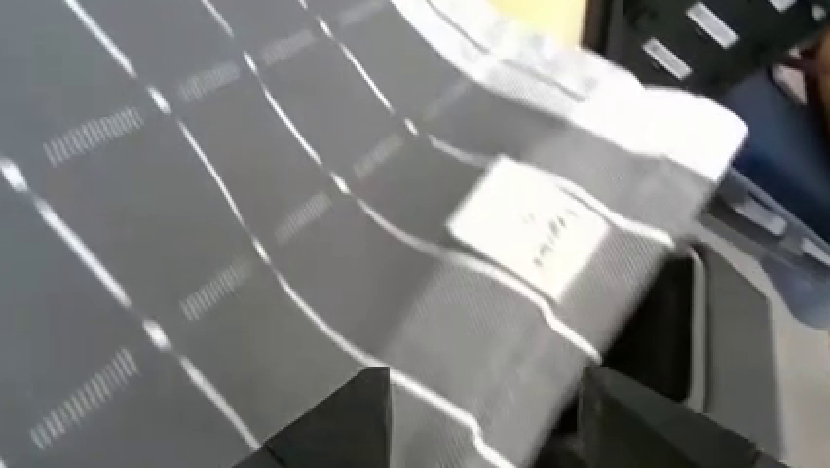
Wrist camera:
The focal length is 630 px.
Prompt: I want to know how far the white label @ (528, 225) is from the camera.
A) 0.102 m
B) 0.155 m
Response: B) 0.155 m

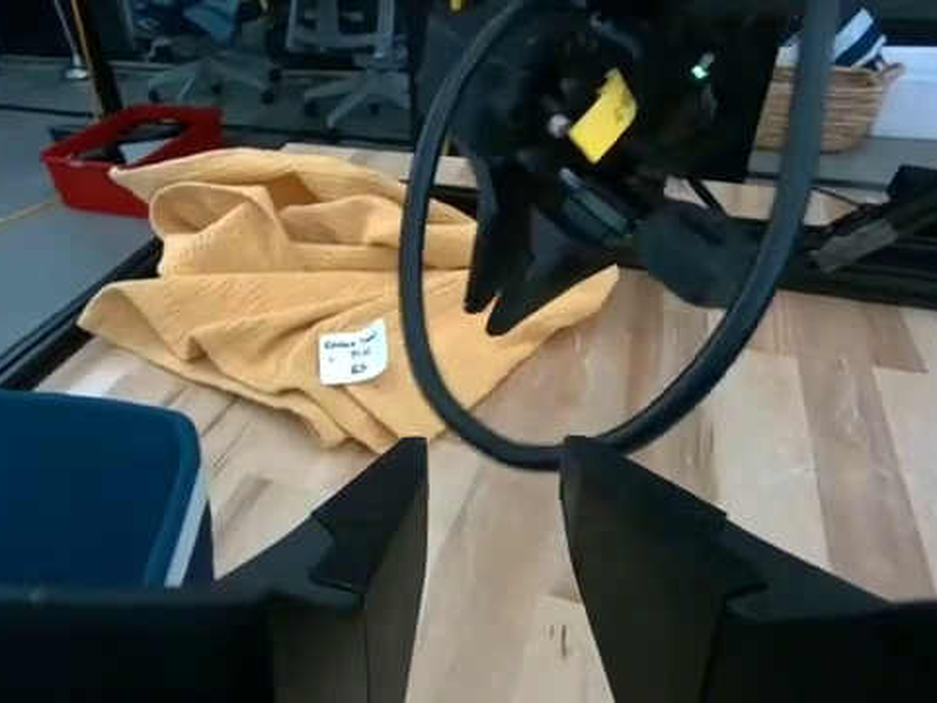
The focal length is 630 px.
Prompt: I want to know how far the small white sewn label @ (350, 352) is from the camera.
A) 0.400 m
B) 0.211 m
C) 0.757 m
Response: A) 0.400 m

